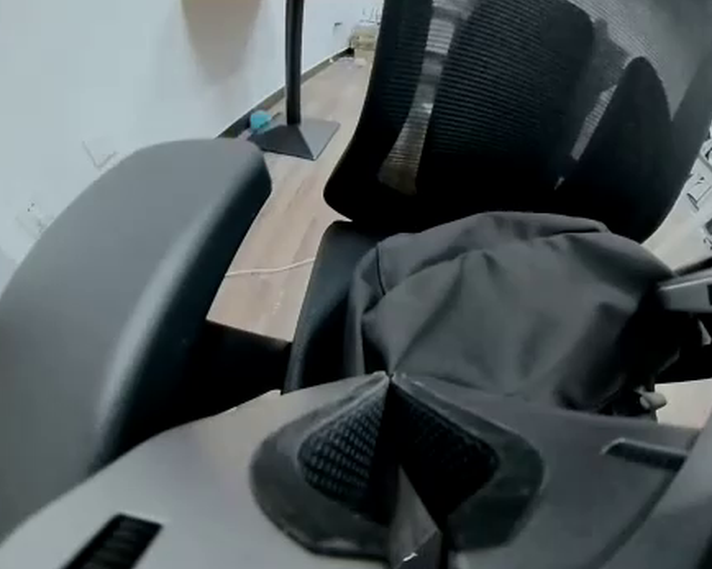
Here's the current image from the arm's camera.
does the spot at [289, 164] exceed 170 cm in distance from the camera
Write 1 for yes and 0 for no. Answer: 0
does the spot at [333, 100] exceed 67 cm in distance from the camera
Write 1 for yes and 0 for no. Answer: 1
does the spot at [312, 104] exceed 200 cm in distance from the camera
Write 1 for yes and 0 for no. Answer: 0
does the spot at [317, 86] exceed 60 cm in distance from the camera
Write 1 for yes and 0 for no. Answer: 1
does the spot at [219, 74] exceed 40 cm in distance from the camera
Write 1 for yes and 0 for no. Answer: 1
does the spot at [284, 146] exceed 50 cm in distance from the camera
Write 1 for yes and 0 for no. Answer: 1
